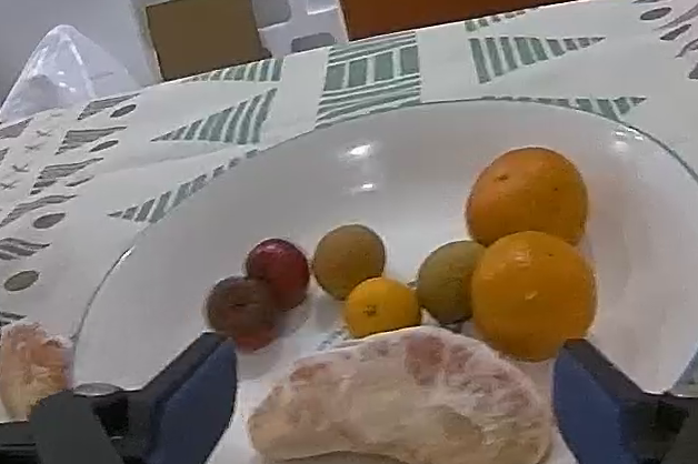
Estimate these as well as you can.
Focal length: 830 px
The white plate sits 0.330 m from the camera.
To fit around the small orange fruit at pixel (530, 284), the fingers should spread 0.037 m.
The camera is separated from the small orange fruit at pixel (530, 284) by 0.234 m.
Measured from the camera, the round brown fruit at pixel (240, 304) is 0.279 m away.
